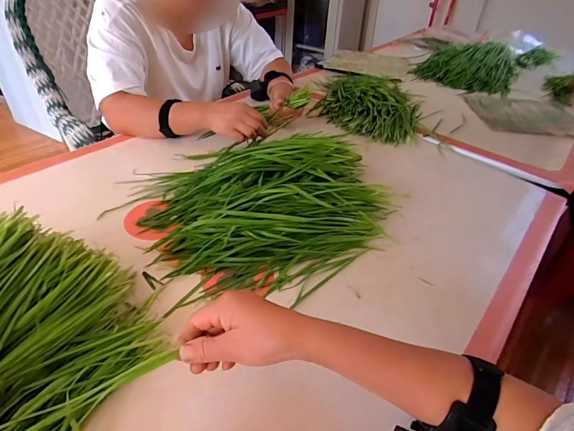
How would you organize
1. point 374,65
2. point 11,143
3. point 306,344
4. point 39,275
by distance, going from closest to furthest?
point 306,344, point 39,275, point 374,65, point 11,143

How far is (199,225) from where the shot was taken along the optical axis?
1.737 ft

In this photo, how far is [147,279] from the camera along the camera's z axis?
1.610 ft

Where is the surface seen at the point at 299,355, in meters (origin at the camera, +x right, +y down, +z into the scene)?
(0.010, 0.116, 0.308)

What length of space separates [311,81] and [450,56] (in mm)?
477

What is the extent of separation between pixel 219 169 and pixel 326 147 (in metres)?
0.188

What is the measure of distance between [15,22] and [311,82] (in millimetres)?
913

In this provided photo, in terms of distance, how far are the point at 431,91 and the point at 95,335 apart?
1.084 metres

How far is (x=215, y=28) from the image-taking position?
3.121ft

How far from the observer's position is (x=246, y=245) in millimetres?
519

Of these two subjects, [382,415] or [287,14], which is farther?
[287,14]

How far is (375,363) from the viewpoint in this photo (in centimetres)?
31.7

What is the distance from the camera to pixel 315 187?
0.579m

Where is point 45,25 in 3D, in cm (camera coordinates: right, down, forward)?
(-77.1, -60.6, 118.3)

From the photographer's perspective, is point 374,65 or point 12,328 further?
point 374,65

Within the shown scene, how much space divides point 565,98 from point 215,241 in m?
1.102

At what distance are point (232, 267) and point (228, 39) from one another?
721 millimetres

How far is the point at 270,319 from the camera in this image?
31.9 centimetres

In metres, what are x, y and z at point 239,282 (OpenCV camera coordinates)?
(-0.065, 0.091, 0.505)

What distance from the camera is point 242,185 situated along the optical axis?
0.595 metres

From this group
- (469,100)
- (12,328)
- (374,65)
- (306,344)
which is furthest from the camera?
(374,65)

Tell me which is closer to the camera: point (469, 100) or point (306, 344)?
point (306, 344)

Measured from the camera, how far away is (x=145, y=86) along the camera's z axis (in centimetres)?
88.6
